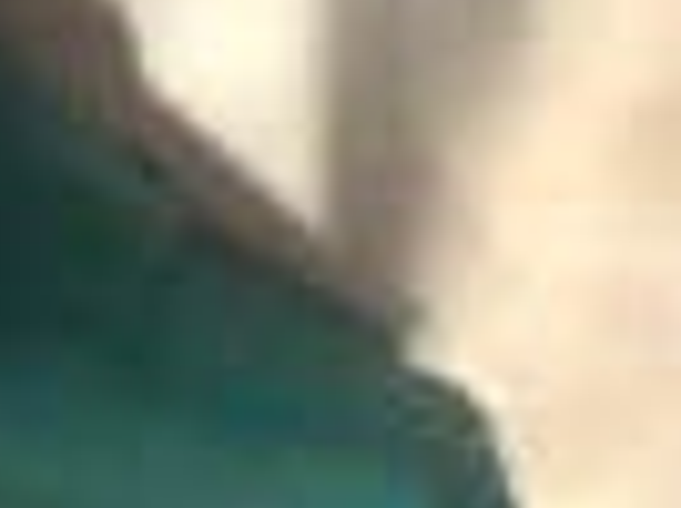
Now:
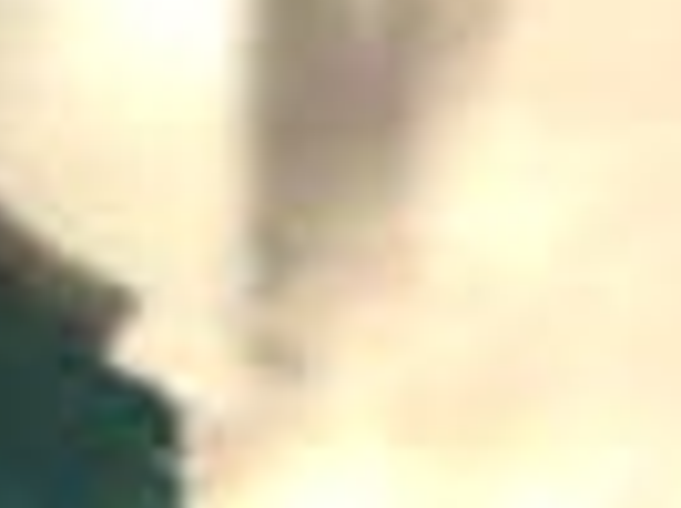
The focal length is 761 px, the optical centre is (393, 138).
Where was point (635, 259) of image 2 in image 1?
out of view
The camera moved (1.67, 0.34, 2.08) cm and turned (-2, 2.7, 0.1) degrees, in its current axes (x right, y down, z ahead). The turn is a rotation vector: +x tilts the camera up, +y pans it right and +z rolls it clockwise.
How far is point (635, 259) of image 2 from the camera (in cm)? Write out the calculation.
Same point in image 1: out of view, so can't triangulate
Estimated depth: about 8.6 cm
